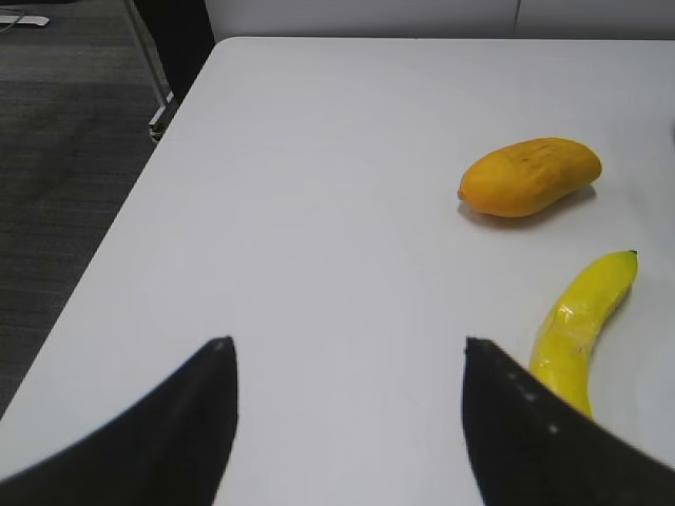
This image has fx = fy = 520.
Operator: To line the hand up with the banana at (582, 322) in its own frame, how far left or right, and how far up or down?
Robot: 0.148 m to the right, 0.090 m down
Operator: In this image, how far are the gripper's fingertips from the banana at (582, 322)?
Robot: approximately 0.254 m
